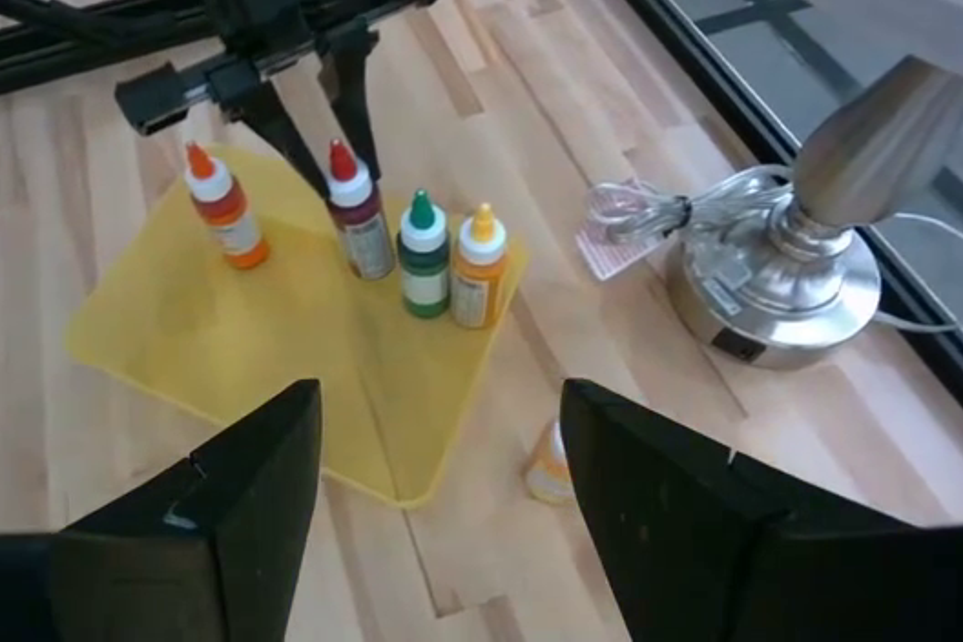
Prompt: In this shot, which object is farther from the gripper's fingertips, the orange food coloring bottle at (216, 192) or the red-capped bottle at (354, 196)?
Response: the orange food coloring bottle

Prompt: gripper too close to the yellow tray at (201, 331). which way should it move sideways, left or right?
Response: right

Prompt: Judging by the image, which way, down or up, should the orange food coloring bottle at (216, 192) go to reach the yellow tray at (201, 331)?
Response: down

